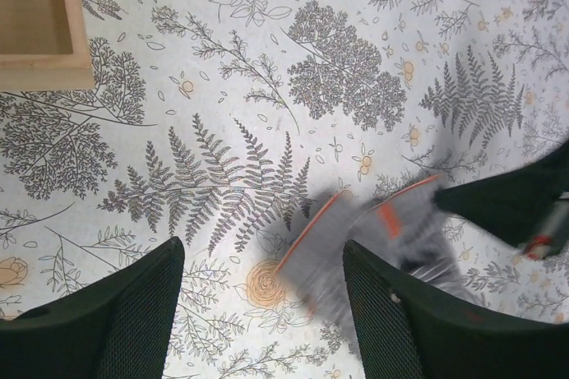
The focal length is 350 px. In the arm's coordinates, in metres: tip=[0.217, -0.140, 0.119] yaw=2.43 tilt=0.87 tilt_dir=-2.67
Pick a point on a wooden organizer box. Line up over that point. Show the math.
Wooden organizer box: at (0, 45)
Spot straight below the gripper: (200, 214)
Gap right in the image ~ -0.114 m
Gap up in the image ~ 0.101 m
Image right, in the arm's axes = (cos(yaw), sin(yaw)) = (cos(2.43), sin(2.43)) = (-0.757, 0.653)
Image up, in the arm's axes = (-sin(yaw), cos(yaw)) = (-0.653, -0.757)
Move = gap right * image right + gap up * image up = -0.114 * (-0.757, 0.653) + 0.101 * (-0.653, -0.757) = (0.020, -0.151) m
Goal = tip + move = (0.217, -0.140) + (0.020, -0.151) = (0.237, -0.291) m
Length of the move = sqrt(0.020**2 + (-0.151)**2) = 0.152 m
Lined up to begin with (within 0.02 m)? 0.152 >= 0.02, so no
